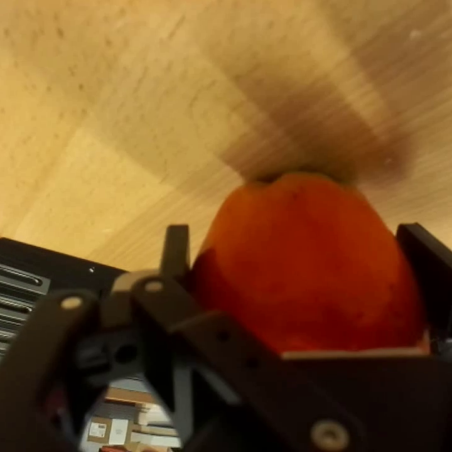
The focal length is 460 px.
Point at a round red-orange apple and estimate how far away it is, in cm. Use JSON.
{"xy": [302, 277], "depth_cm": 11.6}
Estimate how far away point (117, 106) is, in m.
0.132
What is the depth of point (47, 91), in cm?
13.0
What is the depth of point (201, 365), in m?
0.086
